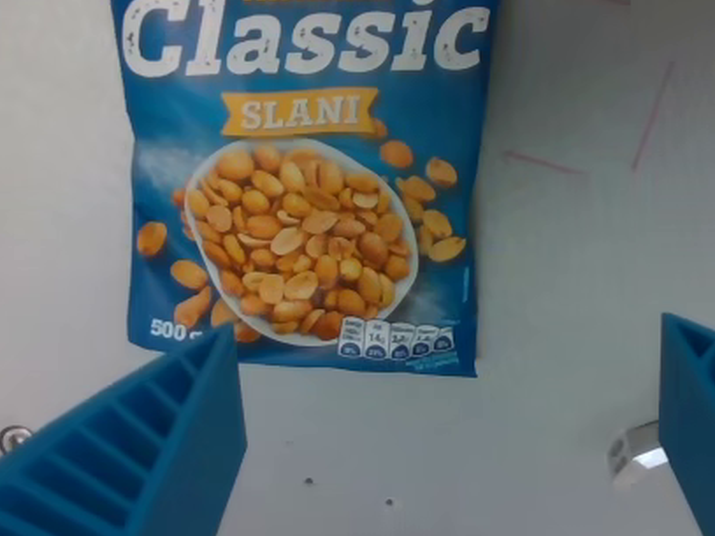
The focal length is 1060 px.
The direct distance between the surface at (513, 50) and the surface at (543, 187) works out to 64mm.
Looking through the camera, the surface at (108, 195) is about 497mm away.
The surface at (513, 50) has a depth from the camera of 448mm.
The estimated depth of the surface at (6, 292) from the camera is 524mm.
